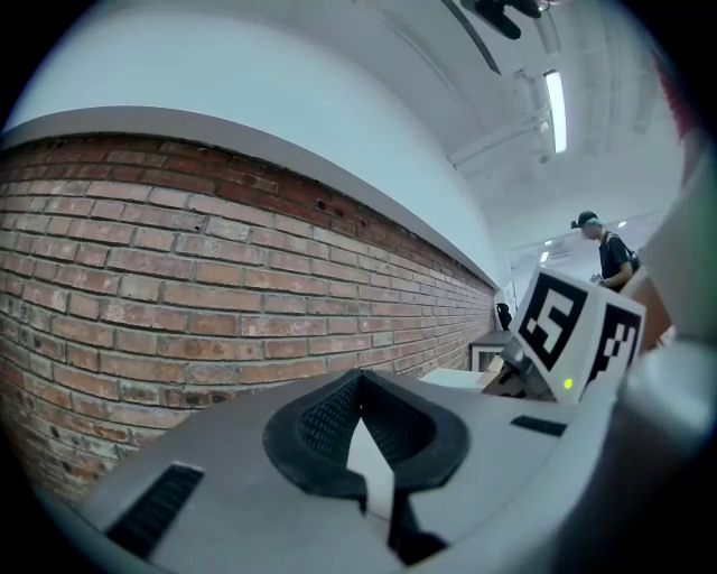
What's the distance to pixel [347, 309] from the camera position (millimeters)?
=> 562 millimeters
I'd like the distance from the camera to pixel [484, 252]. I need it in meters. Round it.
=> 1.74 meters
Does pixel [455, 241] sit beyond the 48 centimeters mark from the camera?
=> yes
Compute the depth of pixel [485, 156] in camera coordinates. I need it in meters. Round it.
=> 1.72 meters
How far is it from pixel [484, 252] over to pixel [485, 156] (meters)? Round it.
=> 1.49 meters
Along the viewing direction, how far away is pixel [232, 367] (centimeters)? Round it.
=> 32 centimeters
